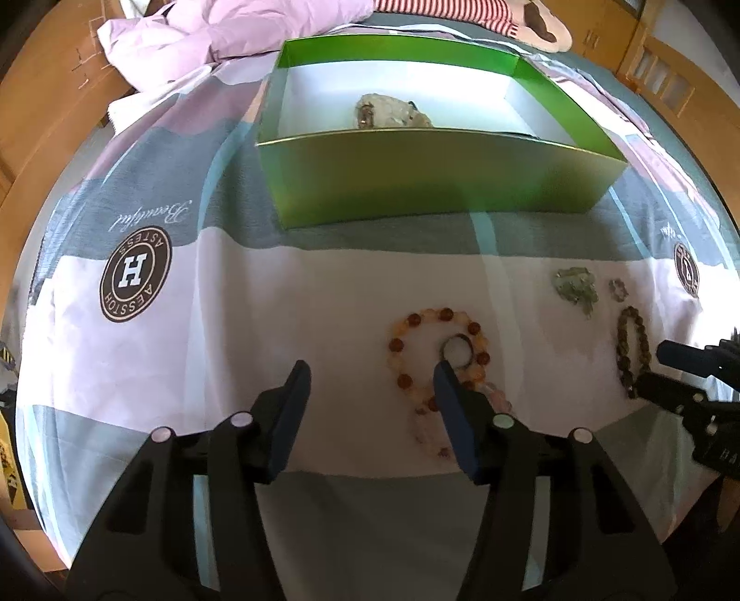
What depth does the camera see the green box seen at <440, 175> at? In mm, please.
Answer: Maybe 155 mm.
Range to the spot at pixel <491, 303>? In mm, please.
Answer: Close to 166 mm.
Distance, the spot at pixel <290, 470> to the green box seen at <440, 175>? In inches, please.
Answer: I'd say 7.2 in.
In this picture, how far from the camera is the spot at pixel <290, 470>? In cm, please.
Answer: It's about 12.1 cm away.
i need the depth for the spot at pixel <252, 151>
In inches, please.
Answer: About 8.3 in from the camera.
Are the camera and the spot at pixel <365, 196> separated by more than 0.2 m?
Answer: No
